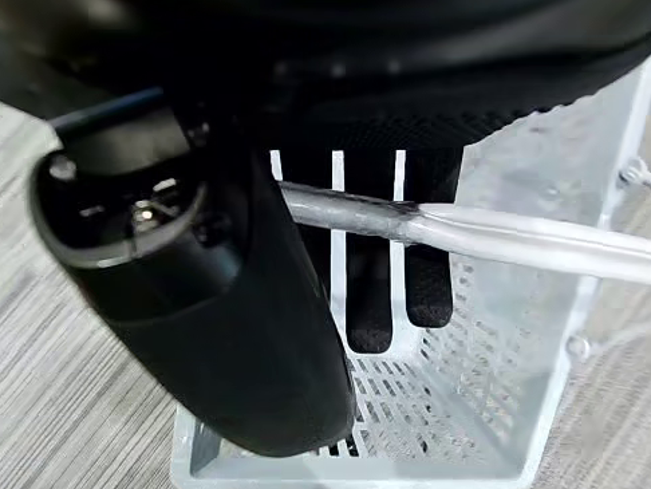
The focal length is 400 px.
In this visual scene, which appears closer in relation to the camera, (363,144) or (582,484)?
(363,144)

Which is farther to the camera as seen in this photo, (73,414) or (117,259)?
(73,414)

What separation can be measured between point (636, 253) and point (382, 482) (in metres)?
0.212

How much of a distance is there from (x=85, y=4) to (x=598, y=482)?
2.590ft

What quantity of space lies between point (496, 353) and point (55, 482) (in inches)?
26.64

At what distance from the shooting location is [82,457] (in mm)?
609

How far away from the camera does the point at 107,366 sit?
64.0 centimetres

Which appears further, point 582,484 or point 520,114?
point 582,484

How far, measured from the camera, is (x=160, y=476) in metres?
0.592

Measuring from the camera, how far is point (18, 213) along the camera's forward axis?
2.384 ft

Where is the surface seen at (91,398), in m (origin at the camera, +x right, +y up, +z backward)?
(-0.363, -0.240, -0.630)

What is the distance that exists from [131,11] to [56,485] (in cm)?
78.1

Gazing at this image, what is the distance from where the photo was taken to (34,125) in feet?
2.539

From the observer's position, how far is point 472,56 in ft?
0.174

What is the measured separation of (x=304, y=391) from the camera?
0.238 ft

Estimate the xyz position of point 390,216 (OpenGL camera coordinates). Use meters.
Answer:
(0.016, 0.007, -0.101)

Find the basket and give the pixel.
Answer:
[508, 385]

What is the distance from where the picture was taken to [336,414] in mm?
83
